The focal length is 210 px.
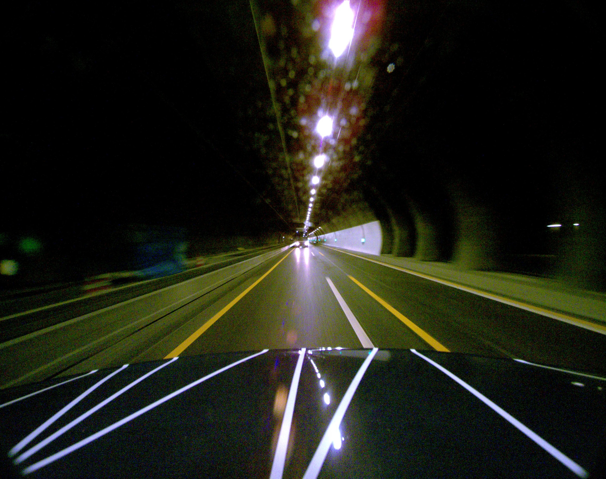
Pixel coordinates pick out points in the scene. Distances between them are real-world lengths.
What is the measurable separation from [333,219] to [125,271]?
3198 centimetres

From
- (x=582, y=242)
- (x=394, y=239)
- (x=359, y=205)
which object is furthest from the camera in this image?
(x=359, y=205)

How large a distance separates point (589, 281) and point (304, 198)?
29152 millimetres

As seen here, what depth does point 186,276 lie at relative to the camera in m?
10.3

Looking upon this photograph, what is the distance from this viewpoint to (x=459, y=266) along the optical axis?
8.72 metres

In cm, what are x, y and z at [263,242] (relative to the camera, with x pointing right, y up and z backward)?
(-1019, -18, -5379)

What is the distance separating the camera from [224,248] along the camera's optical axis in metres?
27.0

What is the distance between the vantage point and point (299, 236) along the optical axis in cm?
4388

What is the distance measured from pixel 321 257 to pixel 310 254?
403cm

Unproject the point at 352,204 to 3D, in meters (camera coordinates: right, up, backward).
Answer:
(4.90, 3.74, -21.50)

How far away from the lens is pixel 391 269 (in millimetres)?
10917

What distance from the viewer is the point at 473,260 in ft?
26.6

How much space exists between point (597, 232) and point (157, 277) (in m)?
14.0

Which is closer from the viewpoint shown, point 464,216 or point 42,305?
point 42,305

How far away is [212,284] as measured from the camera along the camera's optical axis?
6769mm

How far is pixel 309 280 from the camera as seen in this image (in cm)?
871

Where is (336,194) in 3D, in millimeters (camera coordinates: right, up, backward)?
(3374, 5006, -22410)

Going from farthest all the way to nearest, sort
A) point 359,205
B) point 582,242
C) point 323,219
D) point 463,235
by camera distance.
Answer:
point 323,219
point 359,205
point 463,235
point 582,242

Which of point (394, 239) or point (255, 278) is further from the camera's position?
point (394, 239)

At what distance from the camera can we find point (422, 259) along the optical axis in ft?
38.3

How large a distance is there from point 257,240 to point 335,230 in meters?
17.0

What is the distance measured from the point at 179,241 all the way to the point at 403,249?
13936mm

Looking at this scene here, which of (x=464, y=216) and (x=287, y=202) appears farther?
(x=287, y=202)
